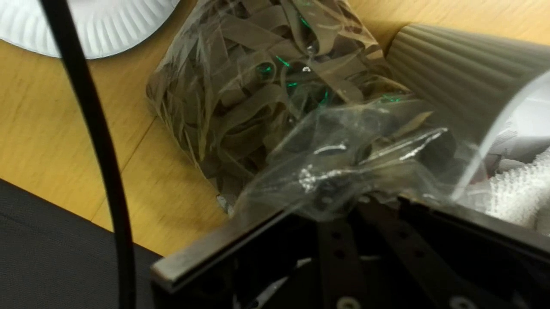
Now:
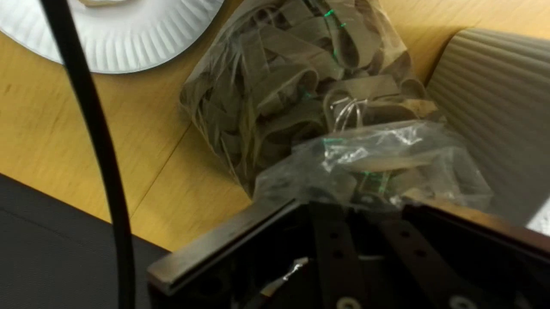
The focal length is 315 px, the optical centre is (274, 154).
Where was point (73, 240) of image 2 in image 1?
[38, 231]
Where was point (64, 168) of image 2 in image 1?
[28, 157]
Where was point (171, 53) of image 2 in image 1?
[134, 39]
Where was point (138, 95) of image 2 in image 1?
[103, 83]
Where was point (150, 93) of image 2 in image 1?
[115, 81]
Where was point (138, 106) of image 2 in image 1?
[103, 94]
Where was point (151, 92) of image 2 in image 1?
[116, 80]
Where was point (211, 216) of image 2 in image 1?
[180, 210]
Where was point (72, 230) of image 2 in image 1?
[37, 221]
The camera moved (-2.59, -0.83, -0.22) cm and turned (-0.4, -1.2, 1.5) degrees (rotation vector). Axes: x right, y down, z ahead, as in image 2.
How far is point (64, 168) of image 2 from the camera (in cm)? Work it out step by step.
Match in image 1: (28, 157)
Lens distortion: small
Corrected for the turn = (28, 157) rotated by (0.4, 1.2, -1.5) degrees = (39, 161)
Disparity in x = 39 - 64 = -25 px
Pixels from centre = 39 - 274 = -235 px
Depth = (focal length · move right - pixels from centre · move ahead) / disparity = (315 · (-2.59) - (-235) · (-0.22)) / (-25) = (-815.85 - 51.7) / (-25) = -867.55 / (-25) = 34.7 cm
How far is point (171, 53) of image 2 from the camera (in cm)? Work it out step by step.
Match in image 1: (134, 39)
Lens distortion: small
Corrected for the turn = (134, 39) rotated by (0.4, 1.2, -1.5) degrees = (139, 41)
Disparity in x = 139 - 171 = -32 px
Pixels from centre = 139 - 274 = -135 px
Depth = (focal length · move right - pixels from centre · move ahead) / disparity = (315 · (-2.59) - (-135) · (-0.22)) / (-32) = (-815.85 - 29.7) / (-32) = -845.55 / (-32) = 26.4 cm
